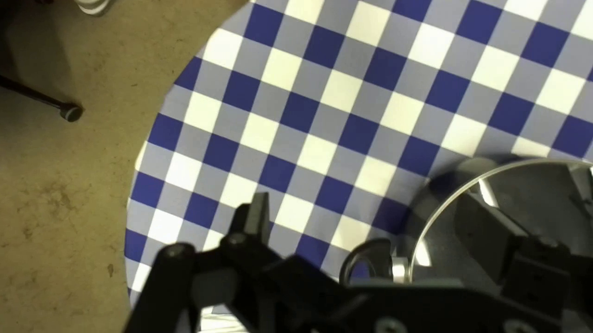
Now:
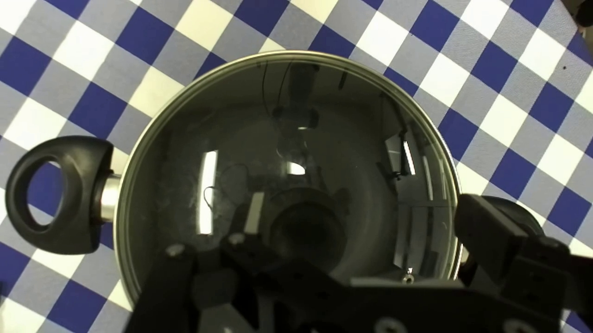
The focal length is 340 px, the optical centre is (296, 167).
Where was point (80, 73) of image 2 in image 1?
[318, 170]
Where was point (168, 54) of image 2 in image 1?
[379, 143]
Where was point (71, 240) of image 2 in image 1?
hidden
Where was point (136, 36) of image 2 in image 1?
[352, 135]
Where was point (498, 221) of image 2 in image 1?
on the gripper
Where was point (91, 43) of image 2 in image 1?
[322, 147]
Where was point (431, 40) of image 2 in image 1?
out of view
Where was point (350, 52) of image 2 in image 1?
[529, 109]
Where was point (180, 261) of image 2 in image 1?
on the gripper
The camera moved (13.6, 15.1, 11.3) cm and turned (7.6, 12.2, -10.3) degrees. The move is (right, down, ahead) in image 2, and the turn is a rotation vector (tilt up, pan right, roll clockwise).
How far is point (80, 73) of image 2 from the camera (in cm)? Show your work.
Match in image 1: (318, 170)
Lens distortion: small
Corrected for the turn = (318, 170) rotated by (-7.6, -12.2, 10.3) degrees = (240, 213)
Parallax in x = 240 - 80 = 160 px
Pixels from centre = 240 - 296 = -56 px
Depth = (focal length · move right - pixels from centre · move ahead) / parallax = (340 · 13.6 - (-56) · 11.3) / 160 = (4624 - (-632.8)) / 160 = 5256.8 / 160 = 32.9 cm
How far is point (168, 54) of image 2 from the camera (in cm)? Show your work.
Match in image 1: (379, 143)
Lens distortion: small
Corrected for the turn = (379, 143) rotated by (-7.6, -12.2, 10.3) degrees = (304, 197)
Parallax in y = 197 - 54 = 143 px
Pixels from centre = 197 - 167 = 30 px
Depth = (focal length · move down - pixels from centre · move ahead) / parallax = (340 · 15.1 - 30 · 11.3) / 143 = (5134 - 339) / 143 = 4795 / 143 = 33.5 cm
